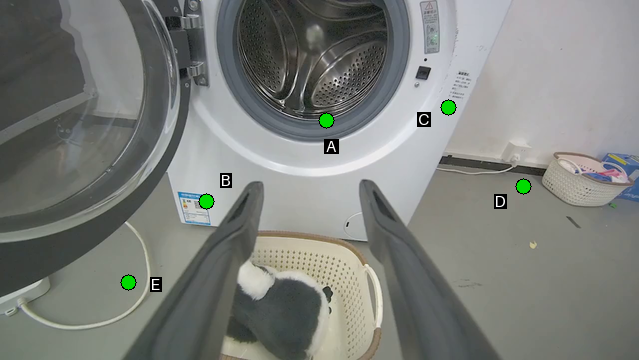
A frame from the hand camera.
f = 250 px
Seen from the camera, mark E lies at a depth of 21.0 inches.
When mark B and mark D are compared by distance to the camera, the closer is mark B.
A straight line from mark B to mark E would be 9.5 inches long.
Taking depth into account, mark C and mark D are 37.6 inches apart.
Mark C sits 18.0 inches from the camera.
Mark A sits 20.5 inches from the camera.
